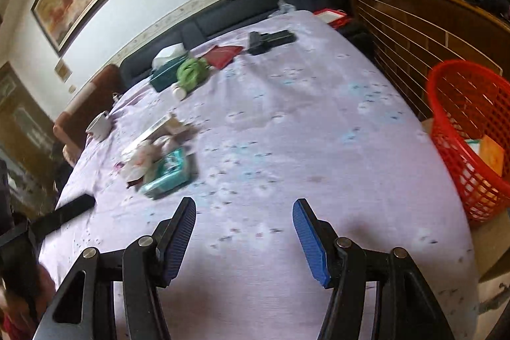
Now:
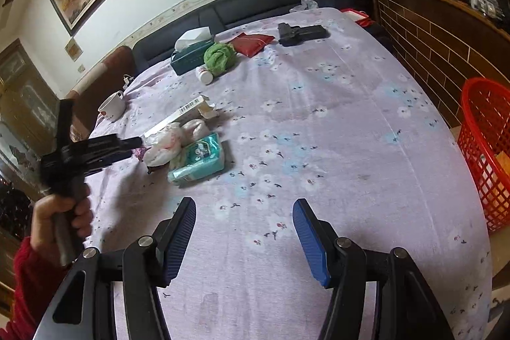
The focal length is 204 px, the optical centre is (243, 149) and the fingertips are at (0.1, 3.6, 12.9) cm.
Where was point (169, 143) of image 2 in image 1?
[139, 159]
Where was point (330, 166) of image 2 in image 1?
[283, 170]
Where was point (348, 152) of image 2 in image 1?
[302, 156]
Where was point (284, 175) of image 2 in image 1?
[240, 182]
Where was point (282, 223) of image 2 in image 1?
[236, 228]
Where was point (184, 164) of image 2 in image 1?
[154, 178]
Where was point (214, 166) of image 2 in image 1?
[179, 178]
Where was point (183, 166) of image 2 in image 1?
[153, 179]
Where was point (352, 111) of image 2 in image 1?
[309, 113]
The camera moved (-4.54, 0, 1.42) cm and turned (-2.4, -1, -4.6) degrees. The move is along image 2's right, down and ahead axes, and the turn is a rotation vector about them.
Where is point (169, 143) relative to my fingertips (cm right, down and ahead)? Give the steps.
Same point in image 1: (139, 159)
Lens distortion: too large to triangulate
Estimated depth ≈ 24.2 cm
Right of the camera ≈ -9.2 cm
Down from the camera ≈ -0.7 cm
Offset = (right, down, depth) − fingertips = (-9.2, -0.7, 24.2) − (0.1, 3.6, 12.9) = (-9.3, -4.3, 11.3) cm
Would closing now pinch that exact spot? no
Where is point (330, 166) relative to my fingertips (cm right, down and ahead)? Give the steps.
Same point in image 1: (283, 170)
Lens distortion: too large to triangulate
Estimated depth ≈ 19.3 cm
Right of the camera ≈ 8.9 cm
Down from the camera ≈ 1.7 cm
Offset = (right, down, depth) − fingertips = (8.9, 1.7, 19.3) − (0.1, 3.6, 12.9) = (8.8, -1.9, 6.4) cm
Would closing now pinch that exact spot? no
